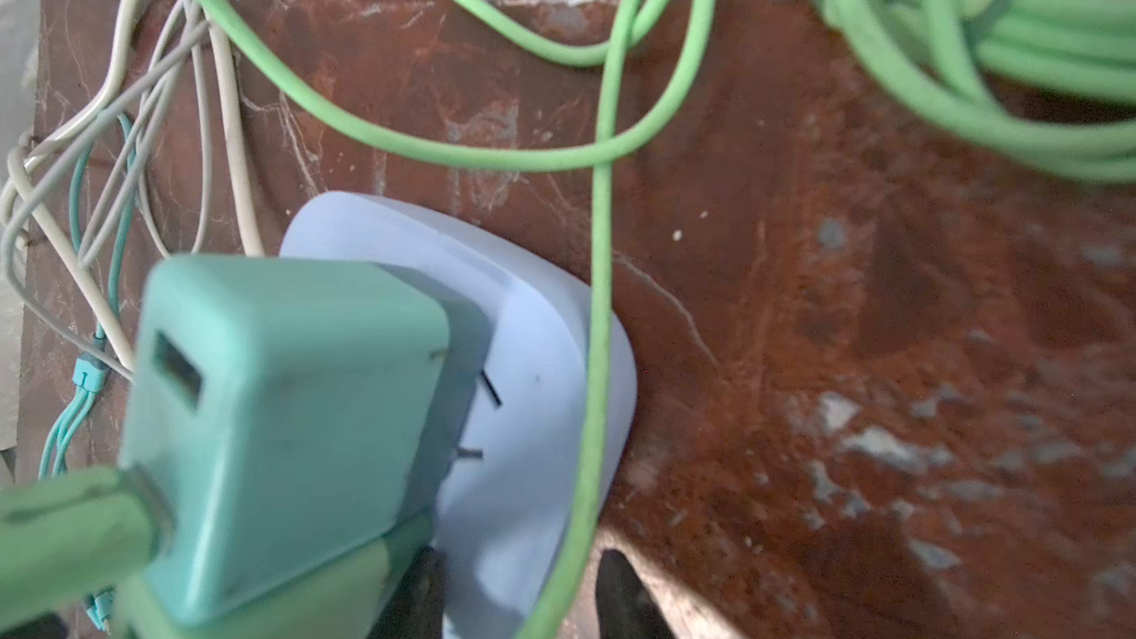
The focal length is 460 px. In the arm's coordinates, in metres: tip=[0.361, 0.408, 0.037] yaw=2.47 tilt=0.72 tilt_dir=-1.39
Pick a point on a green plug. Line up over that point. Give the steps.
Green plug: pixel (258, 632)
Where the gripper would land: (510, 569)
Offset right in the picture ≈ -0.010 m
Offset up in the picture ≈ 0.010 m, after correcting for the viewing angle (in raw pixels, the point is below the landing spot)
Picture right, in the arm's axes = (cos(yaw), sin(yaw)) = (cos(2.47), sin(2.47)) = (-0.783, 0.622)
Picture up, in the arm's axes = (-sin(yaw), cos(yaw)) = (-0.622, -0.783)
Move = offset right × picture right + offset up × picture up = -0.010 × (-0.783, 0.622) + 0.010 × (-0.622, -0.783) = (0.002, -0.014) m
Target = tip + move = (0.361, 0.408) + (0.002, -0.014) = (0.363, 0.394) m
Length of the move = √(0.002² + (-0.014)²) = 0.014 m
Lined up before moving (within 0.02 m)? 0.014 < 0.02, so yes
